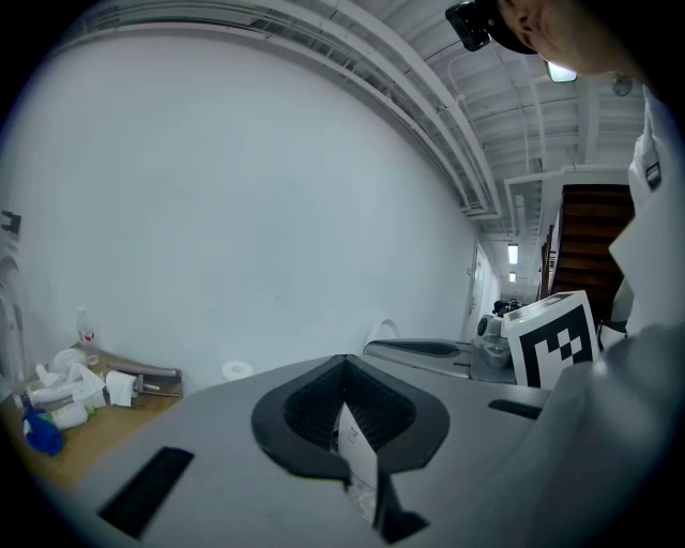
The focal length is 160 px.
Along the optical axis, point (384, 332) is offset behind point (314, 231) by 22.7 cm.
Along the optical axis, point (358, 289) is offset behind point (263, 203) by 30.1 cm.
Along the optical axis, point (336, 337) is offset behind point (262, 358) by 21.3 cm.
